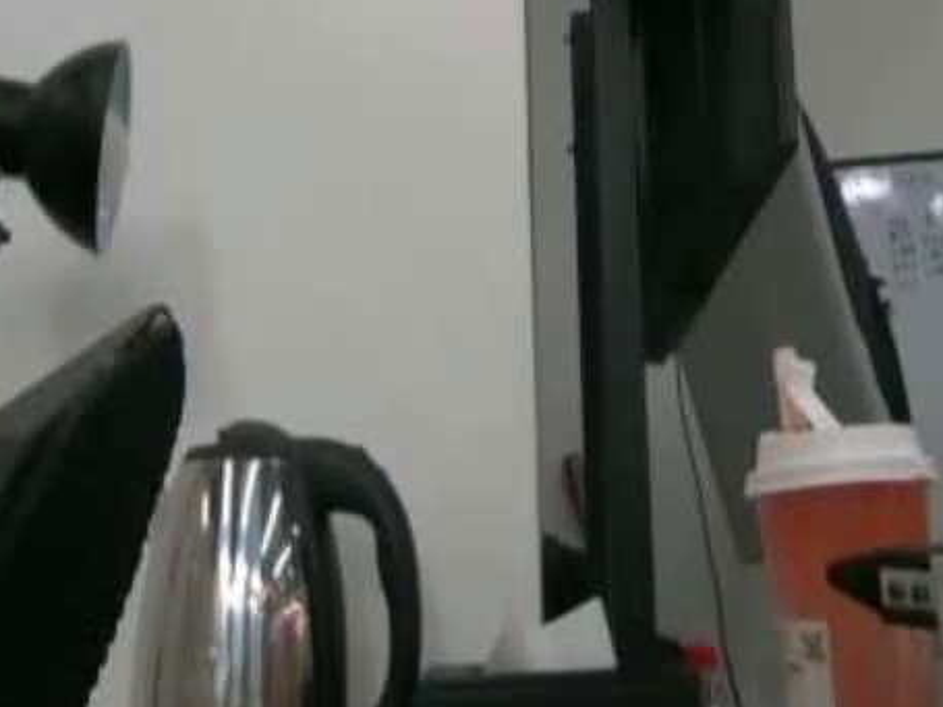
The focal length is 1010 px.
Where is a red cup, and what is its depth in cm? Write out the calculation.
Position in the image: (840, 492)
Edge pixels: (786, 679), (936, 668)
Span in pixels = sqrt((936 - 786)^2 + (679 - 668)^2) = 150 px
Real span ≈ 6.4 cm
Depth = focal length * real span / span in pixels = 1010 * 6.4 / 150 = 43.1 cm
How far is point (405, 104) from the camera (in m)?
0.907
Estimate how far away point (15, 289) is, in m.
0.876
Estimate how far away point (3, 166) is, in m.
0.703
